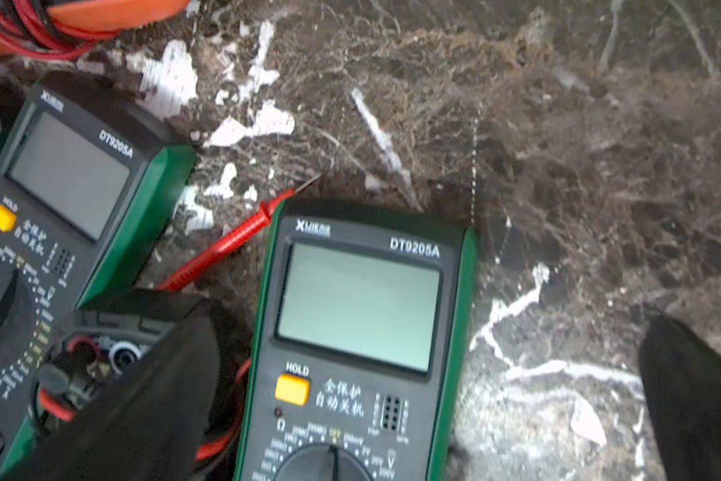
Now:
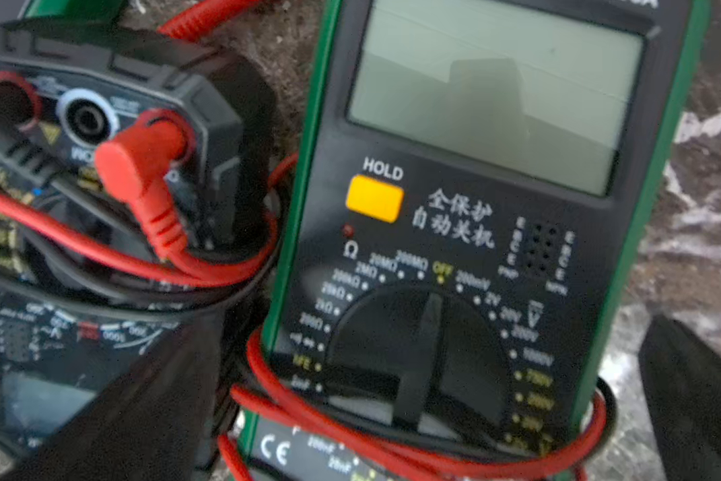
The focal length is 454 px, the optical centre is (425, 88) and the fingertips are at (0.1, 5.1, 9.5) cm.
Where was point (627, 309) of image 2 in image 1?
[481, 446]
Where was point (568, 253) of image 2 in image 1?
[407, 415]
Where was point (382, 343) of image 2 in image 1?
out of view
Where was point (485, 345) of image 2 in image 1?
out of view
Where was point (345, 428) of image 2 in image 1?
out of view
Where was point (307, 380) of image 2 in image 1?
out of view
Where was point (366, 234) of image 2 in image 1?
[289, 414]
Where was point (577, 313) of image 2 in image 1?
[416, 456]
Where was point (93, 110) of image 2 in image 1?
[129, 353]
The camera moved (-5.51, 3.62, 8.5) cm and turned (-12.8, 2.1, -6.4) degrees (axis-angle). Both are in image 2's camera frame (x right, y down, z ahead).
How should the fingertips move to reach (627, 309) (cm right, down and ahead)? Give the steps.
In image 1: (481, 446)
Lens distortion: small
Without the rotation = (481, 446) rotated by (12.8, -2.1, 6.4) degrees = (428, 306)
Parallax in x = 428 - 627 = -199 px
Pixels from centre = 428 - 425 = 3 px
Depth = (focal length · move right - pixels from centre · move ahead) / parallax = (454 · (-5.51) - 3 · 8.5) / (-199) = (-2501.54 - 25.5) / (-199) = -2527.04 / (-199) = 12.7 cm
Right of the camera ≈ 5.7 cm
Down from the camera ≈ 5.8 cm
From the fingertips = (right, down, depth) - fingertips = (5.7, 5.8, 12.7) - (0.1, 5.1, 9.5) = (5.6, 0.7, 3.2) cm
Would closing now pinch that exact spot? no
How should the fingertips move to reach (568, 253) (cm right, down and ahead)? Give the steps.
In image 1: (407, 415)
Lens distortion: small
Without the rotation = (407, 415) rotated by (12.8, -2.1, 6.4) degrees = (366, 277)
Parallax in x = 366 - 568 = -202 px
Pixels from centre = 366 - 425 = -59 px
Depth = (focal length · move right - pixels from centre · move ahead) / parallax = (454 · (-5.51) - (-59) · 8.5) / (-202) = (-2501.54 - (-501.5)) / (-202) = -2000.04 / (-202) = 9.9 cm
Right of the camera ≈ 3.1 cm
Down from the camera ≈ 3.3 cm
From the fingertips = (right, down, depth) - fingertips = (3.1, 3.3, 9.9) - (0.1, 5.1, 9.5) = (3.0, -1.8, 0.4) cm
Would closing now pinch that exact spot? maybe
